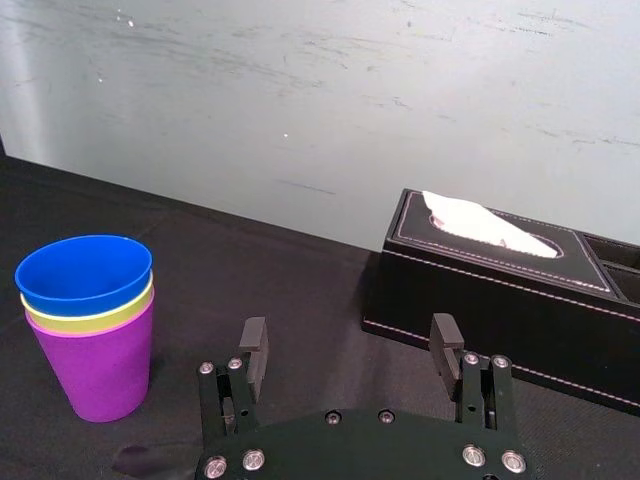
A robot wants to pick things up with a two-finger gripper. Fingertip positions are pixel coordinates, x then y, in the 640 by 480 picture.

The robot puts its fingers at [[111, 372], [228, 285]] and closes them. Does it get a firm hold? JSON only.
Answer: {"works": false, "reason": "slips"}

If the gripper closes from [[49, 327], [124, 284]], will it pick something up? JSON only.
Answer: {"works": false, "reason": "too_narrow"}

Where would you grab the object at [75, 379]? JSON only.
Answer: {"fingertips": [[2, 326], [173, 292]]}

